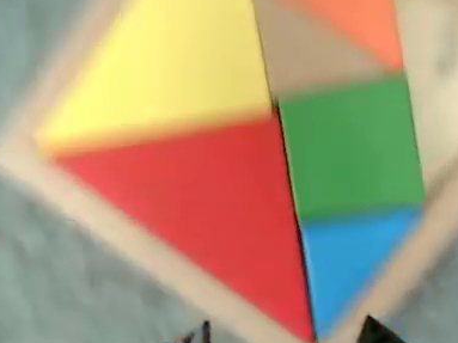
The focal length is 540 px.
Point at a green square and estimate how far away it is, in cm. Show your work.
Position in the image: (349, 134)
Edge pixels: (288, 159), (414, 138)
Size in pixels = sqrt((414 - 288)^2 + (159 - 138)^2) = 128 px
Physical size: about 3.3 cm
Depth = focal length * physical size / size in pixels = 540 * 3.3 / 128 = 13.9 cm
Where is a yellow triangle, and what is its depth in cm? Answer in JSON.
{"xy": [176, 62], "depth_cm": 14.2}
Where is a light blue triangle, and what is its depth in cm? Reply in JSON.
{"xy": [343, 250], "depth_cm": 14.7}
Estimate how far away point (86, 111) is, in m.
0.145
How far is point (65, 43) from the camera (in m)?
0.146
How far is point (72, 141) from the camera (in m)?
0.146
